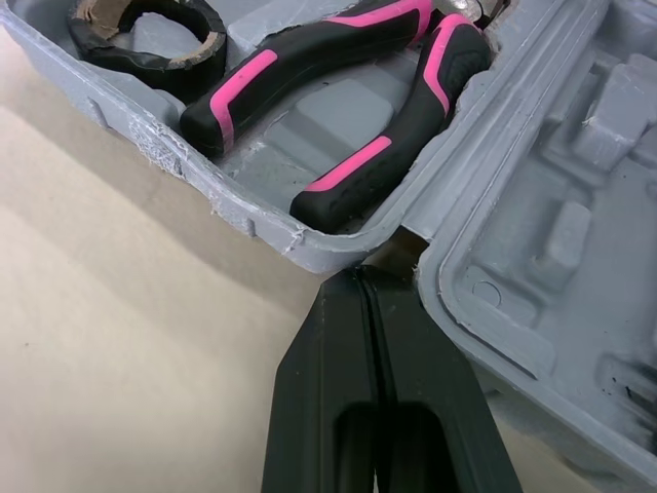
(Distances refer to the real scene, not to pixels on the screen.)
Input: Give me the direct distance from point (581, 205) to point (85, 194). No need to be exact. Spell it out.
Output: One hundred thirty-nine millimetres.
Input: Find the real distance, not the image one, between point (179, 214) and point (410, 207). No need to be exact. Spell it out.
Output: Sixty millimetres.
Input: i need the depth for point (410, 207)
No need to be exact. Spell it out.
Output: Ninety-four millimetres.
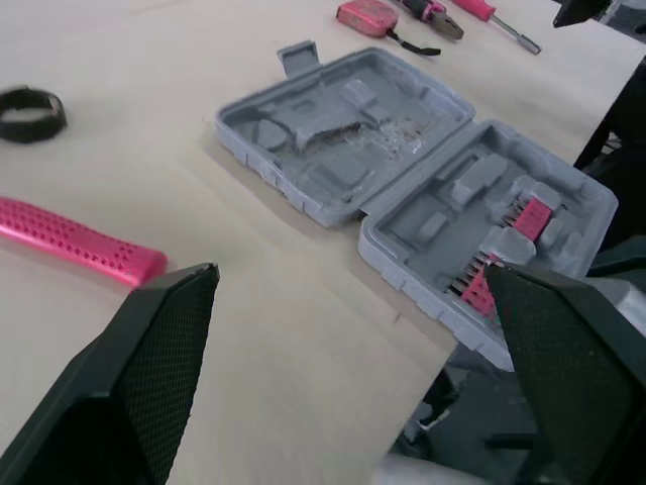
Input: Give me the direct distance from point (32, 129) to point (30, 138). No need to be exact. Spell it out.
Output: Six millimetres.
Input: Find the real distance, not the image one, between point (560, 337) and point (444, 51). No need to be exact. Spell it out.
Output: Four hundred sixty-four millimetres.
Input: i need the depth for point (560, 337)
No need to be exact. Spell it out.
Output: Seventy-two millimetres.
